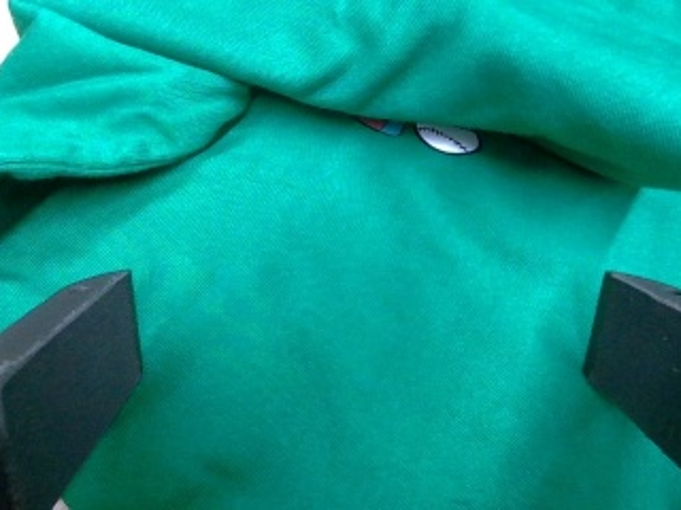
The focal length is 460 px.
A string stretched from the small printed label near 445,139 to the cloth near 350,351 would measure 5.4 cm.
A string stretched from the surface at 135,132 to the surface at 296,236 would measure 4.2 cm.
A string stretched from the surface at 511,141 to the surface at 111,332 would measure 9.2 cm.
